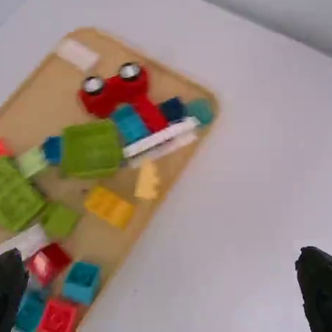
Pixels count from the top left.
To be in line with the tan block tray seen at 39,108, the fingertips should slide 17.8 cm to the left.
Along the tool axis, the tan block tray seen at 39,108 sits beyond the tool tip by 33.2 cm.
